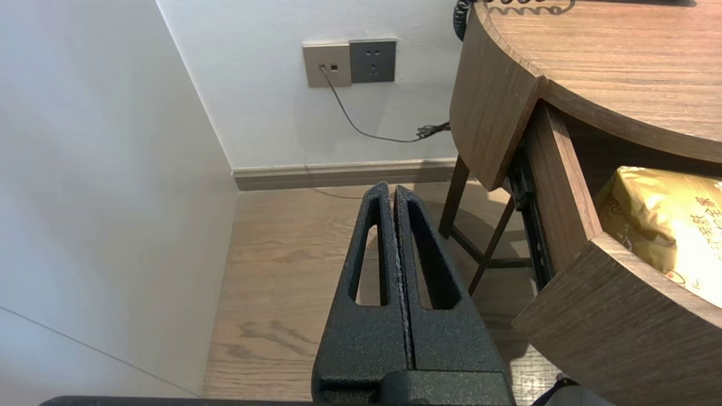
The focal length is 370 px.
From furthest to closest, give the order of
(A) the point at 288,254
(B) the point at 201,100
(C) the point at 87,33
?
(A) the point at 288,254 > (B) the point at 201,100 > (C) the point at 87,33

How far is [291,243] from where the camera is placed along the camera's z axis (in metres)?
0.830

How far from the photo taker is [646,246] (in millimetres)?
250

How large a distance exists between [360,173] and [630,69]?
0.647 metres

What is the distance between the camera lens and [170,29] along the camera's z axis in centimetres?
59.7

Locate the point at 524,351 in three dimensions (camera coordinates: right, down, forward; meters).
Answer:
(0.314, 0.269, 0.677)

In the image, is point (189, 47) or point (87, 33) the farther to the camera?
point (189, 47)

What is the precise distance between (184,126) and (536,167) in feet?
1.892

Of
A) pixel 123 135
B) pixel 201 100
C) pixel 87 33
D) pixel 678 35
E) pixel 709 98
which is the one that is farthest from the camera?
pixel 201 100

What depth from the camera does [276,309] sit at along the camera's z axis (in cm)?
73.5

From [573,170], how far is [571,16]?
178mm

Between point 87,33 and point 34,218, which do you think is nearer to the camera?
point 34,218

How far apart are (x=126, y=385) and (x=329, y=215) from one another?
0.516 m

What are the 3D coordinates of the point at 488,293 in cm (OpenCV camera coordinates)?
(27.1, 17.5, 74.8)

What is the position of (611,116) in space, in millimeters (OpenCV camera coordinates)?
(192, -70, 269)

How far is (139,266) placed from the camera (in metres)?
0.505

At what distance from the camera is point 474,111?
391 millimetres

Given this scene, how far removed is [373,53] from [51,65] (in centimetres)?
46.0

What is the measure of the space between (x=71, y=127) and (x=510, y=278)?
2.543ft

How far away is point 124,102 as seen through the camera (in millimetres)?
482

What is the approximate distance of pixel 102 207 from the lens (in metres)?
0.436

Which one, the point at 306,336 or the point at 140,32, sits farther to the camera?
the point at 306,336

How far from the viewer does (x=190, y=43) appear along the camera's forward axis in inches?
24.33
